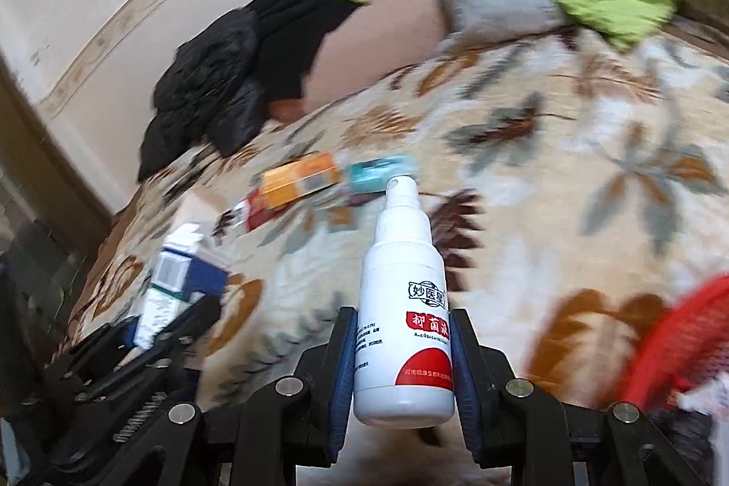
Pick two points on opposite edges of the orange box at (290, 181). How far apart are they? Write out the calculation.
Physical span ≈ 10.2 cm
Edges: (262, 193), (334, 163)
Span in the image = √((334 − 262)² + (193 − 163)²) = 78 px
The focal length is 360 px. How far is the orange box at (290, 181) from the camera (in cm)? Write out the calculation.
Distance from the camera = focal length × physical span / span in the image = 360 × 10.2 / 78 = 47.1 cm
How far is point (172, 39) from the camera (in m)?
0.86
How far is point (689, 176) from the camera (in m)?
0.23
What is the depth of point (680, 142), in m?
0.26
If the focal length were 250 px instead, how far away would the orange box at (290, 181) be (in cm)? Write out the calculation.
Distance from the camera = focal length × physical span / span in the image = 250 × 10.2 / 78 = 32.7 cm
